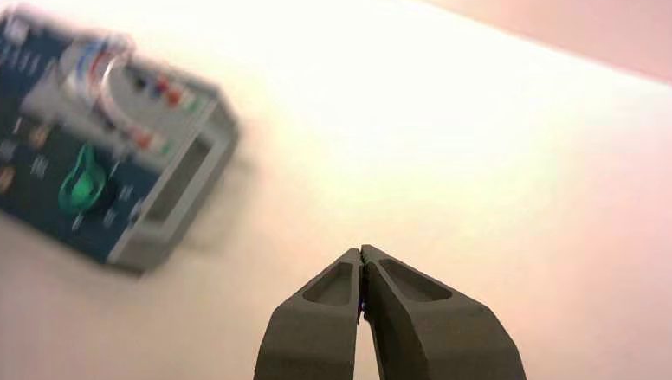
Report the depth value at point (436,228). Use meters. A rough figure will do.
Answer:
About 0.43 m
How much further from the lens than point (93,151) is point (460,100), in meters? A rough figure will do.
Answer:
About 0.11 m
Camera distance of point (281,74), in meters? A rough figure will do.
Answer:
About 0.52 m
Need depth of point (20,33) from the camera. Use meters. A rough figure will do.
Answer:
About 0.44 m
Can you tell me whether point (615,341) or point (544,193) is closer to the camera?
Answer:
Point (615,341)
